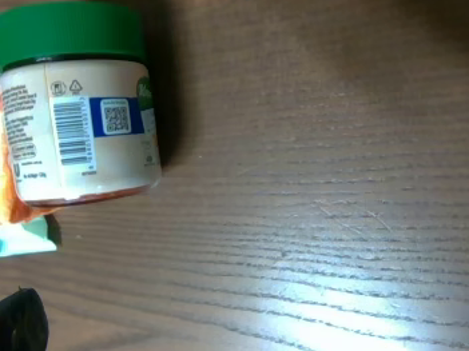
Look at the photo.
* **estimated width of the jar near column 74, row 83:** 6.2 centimetres
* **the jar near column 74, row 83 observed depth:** 18.0 centimetres
